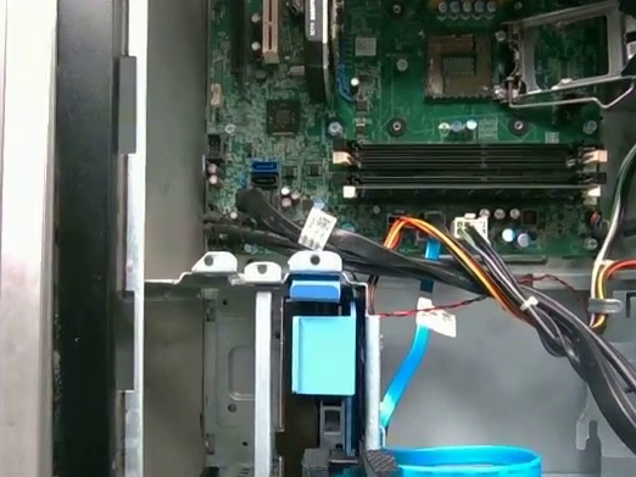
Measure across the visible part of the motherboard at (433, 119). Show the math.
Actual span ≈ 24.5 cm
Edge pixels: (207, 114), (599, 124)
Apparent span = √((599 − 207)² + (124 − 114)²) = 392 px
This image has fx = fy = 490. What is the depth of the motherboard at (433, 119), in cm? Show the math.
Distance from the camera = focal length × actual span ÷ apparent span = 490 × 24.5 ÷ 392 = 30.6 cm
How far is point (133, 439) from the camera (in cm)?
15.7
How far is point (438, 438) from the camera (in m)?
0.319
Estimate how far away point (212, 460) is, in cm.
32.1
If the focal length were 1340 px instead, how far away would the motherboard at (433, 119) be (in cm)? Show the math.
Distance from the camera = focal length × actual span ÷ apparent span = 1340 × 24.5 ÷ 392 = 83.8 cm
